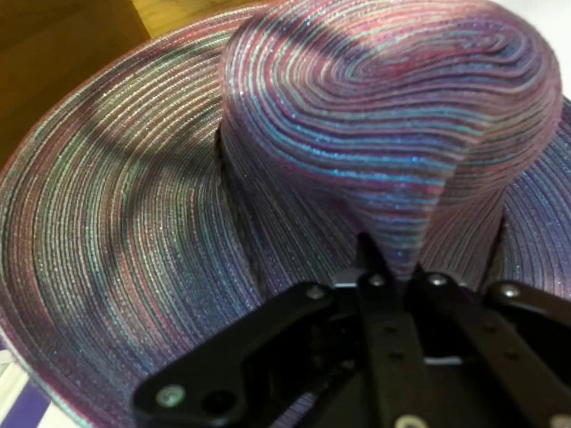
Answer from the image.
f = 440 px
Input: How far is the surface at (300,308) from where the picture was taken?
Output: Approx. 0.114 m.
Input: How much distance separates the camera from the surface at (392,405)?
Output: Approx. 0.072 m.
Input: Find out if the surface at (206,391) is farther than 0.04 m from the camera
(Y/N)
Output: Y.
